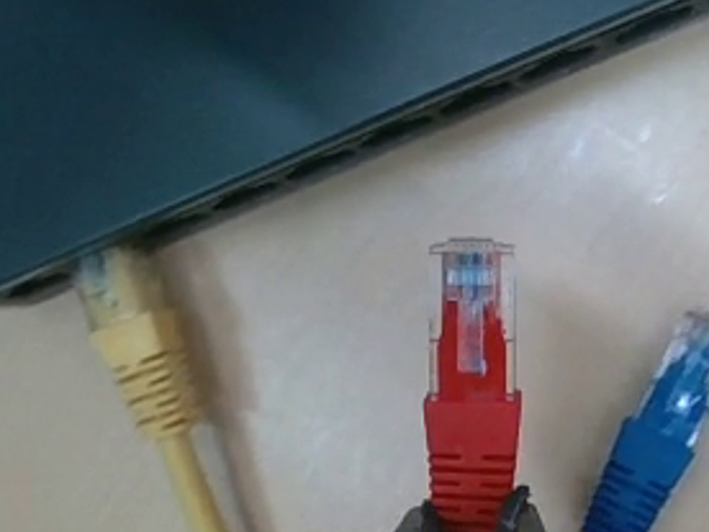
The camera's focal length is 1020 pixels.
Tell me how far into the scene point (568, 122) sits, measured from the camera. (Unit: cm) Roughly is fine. About 18 centimeters from the camera.
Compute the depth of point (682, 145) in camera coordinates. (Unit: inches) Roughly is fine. Somewhere near 7 inches.
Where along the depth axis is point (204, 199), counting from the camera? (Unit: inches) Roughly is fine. Roughly 7 inches from the viewpoint.
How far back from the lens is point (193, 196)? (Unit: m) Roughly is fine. I'd estimate 0.18 meters.
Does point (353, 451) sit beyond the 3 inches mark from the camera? yes
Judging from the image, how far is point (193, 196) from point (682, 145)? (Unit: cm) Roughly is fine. Close to 8 centimeters.
